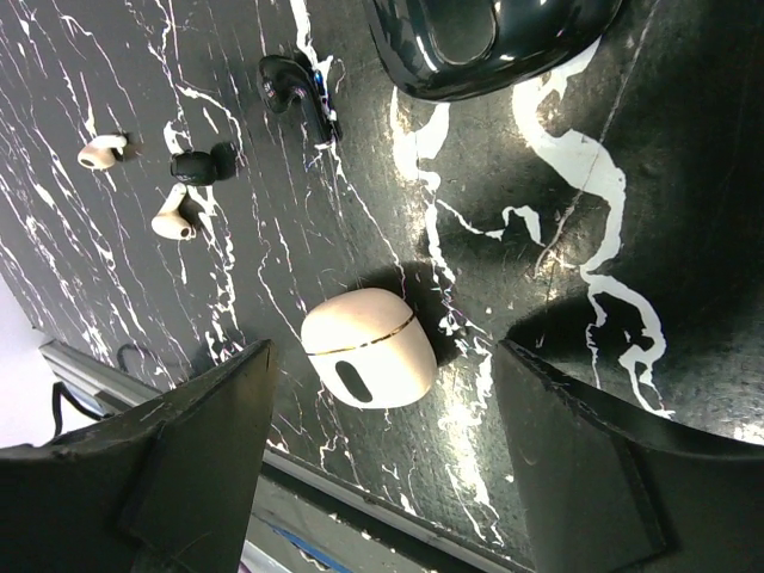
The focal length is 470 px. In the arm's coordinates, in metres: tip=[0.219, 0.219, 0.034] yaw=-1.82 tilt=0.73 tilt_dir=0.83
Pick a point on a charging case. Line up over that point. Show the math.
Charging case: pixel (367, 346)
Going straight down, the gripper lands at: (394, 341)
Error right in the picture ≈ -0.008 m
Error up in the picture ≈ -0.003 m
Picture right, in the arm's axes = (cos(yaw), sin(yaw)) = (cos(-1.82), sin(-1.82)) = (-0.247, -0.969)
Picture up, in the arm's axes = (-sin(yaw), cos(yaw)) = (0.969, -0.247)
Move = error right × picture right + error up × picture up = -0.008 × (-0.247, -0.969) + (-0.003) × (0.969, -0.247) = (-0.001, 0.008) m
Goal = tip + move = (0.219, 0.219) + (-0.001, 0.008) = (0.218, 0.227) m
Length of the move = √((-0.001)² + 0.008²) = 0.008 m
Already lined up (within 0.02 m)? 0.008 < 0.02, so yes
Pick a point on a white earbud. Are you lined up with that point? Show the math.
White earbud: pixel (97, 155)
Going straight down, the gripper lands at: (394, 341)
Error right in the picture ≈ -0.192 m
Error up in the picture ≈ 0.030 m
Picture right, in the arm's axes = (cos(yaw), sin(yaw)) = (cos(-1.82), sin(-1.82)) = (-0.247, -0.969)
Picture up, in the arm's axes = (-sin(yaw), cos(yaw)) = (0.969, -0.247)
Move = error right × picture right + error up × picture up = -0.192 × (-0.247, -0.969) + 0.030 × (0.969, -0.247) = (0.076, 0.179) m
Goal = tip + move = (0.219, 0.219) + (0.076, 0.179) = (0.295, 0.398) m
Length of the move = √(0.076² + 0.179²) = 0.194 m
Lined up (within 0.02 m)? 0.194 ≥ 0.02, so no
